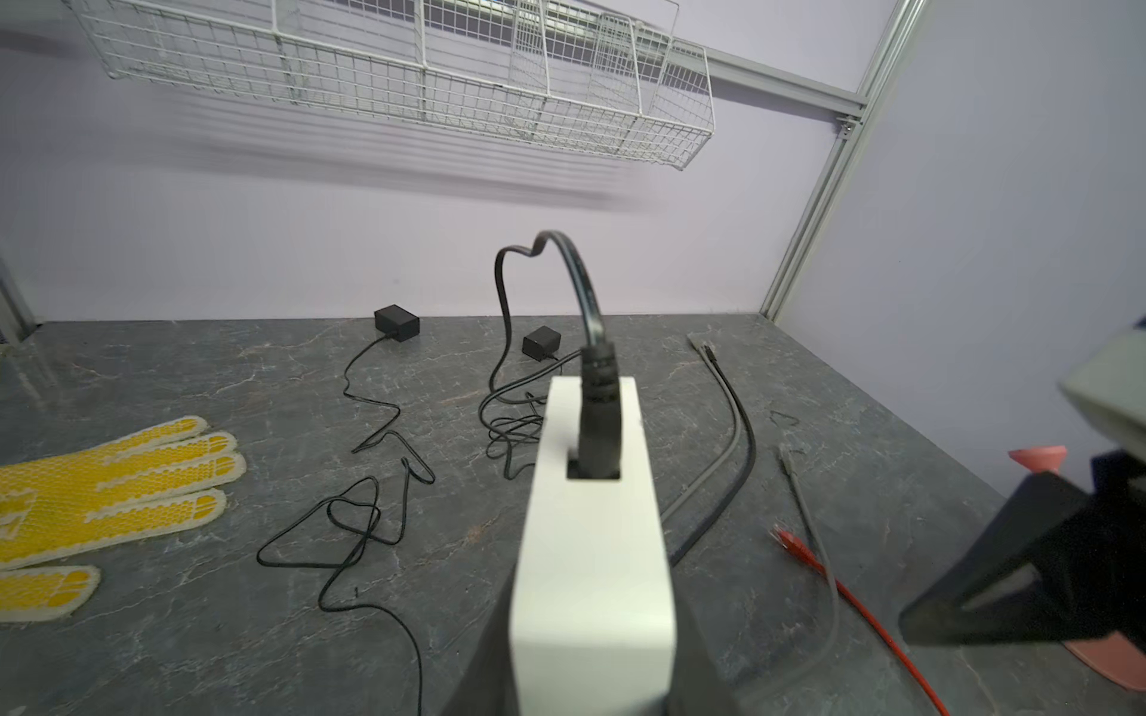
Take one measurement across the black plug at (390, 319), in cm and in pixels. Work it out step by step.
Physical size ~ 6.2 cm
Edges: (375, 311), (417, 334)
Size in the image = sqrt((417 - 375)**2 + (334 - 311)**2) = 48 px
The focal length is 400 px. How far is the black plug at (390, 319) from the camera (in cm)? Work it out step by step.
Distance from the camera = focal length * physical size / size in the image = 400 * 6.2 / 48 = 51.7 cm
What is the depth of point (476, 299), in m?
0.661
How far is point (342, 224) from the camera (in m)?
0.540
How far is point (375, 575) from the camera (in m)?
0.307
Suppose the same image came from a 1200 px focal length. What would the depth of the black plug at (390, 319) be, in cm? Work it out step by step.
Distance from the camera = focal length * physical size / size in the image = 1200 * 6.2 / 48 = 155.0 cm
